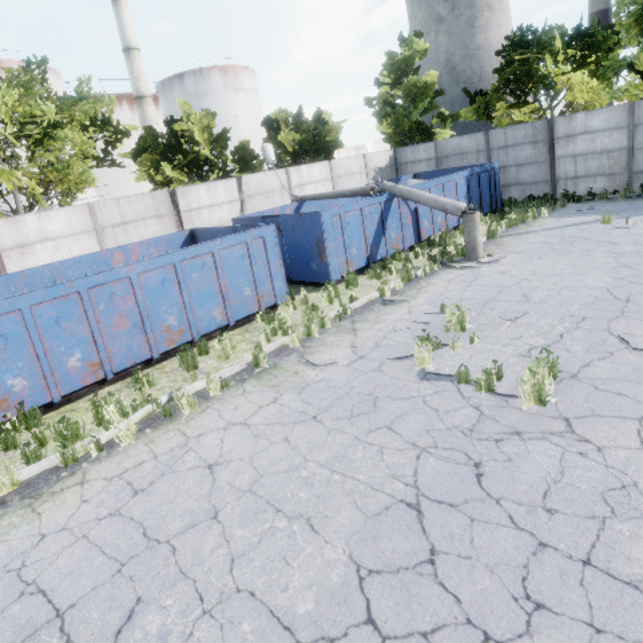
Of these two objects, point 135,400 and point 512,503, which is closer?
point 512,503

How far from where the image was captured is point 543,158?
800 inches

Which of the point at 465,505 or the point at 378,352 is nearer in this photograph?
the point at 465,505

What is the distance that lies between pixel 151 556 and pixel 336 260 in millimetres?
9274

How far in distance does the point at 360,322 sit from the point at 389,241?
18.1 ft

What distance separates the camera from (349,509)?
15.5 feet

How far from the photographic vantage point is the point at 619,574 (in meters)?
3.75

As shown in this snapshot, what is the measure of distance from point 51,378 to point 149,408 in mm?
2081

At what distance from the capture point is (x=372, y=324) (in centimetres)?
951

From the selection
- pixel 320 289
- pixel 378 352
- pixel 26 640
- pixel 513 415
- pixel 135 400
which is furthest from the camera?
pixel 320 289

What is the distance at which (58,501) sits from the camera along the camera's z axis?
18.0ft

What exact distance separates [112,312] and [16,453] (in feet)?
9.36

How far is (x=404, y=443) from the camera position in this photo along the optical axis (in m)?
5.61

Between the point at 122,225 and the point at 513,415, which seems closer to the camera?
the point at 513,415

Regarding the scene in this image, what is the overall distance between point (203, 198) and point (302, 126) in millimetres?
11249

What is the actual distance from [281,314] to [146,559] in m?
6.45

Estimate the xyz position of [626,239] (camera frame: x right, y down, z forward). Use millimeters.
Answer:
(8505, -2377, 12476)

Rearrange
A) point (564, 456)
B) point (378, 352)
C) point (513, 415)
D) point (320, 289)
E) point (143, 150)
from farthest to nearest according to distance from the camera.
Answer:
point (143, 150) → point (320, 289) → point (378, 352) → point (513, 415) → point (564, 456)

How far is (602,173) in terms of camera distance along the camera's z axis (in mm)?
19164

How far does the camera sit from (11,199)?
35.5 m

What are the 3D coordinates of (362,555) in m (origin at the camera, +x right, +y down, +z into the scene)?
(0.36, 2.12, 4.20)

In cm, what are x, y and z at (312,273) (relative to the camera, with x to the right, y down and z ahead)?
(-31, -152, 1285)

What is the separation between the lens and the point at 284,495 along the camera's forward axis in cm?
505
